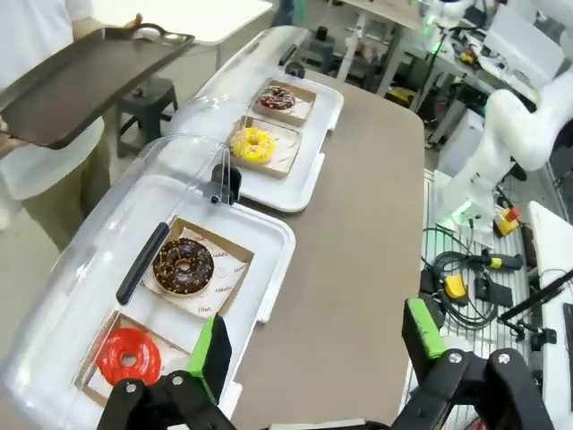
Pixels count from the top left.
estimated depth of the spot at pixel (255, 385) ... 42.1 cm
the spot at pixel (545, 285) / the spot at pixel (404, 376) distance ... 64.1 cm
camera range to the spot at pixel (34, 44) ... 42.0 cm
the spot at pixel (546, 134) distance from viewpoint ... 55.0 cm
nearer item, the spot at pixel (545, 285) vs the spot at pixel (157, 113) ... the spot at pixel (545, 285)
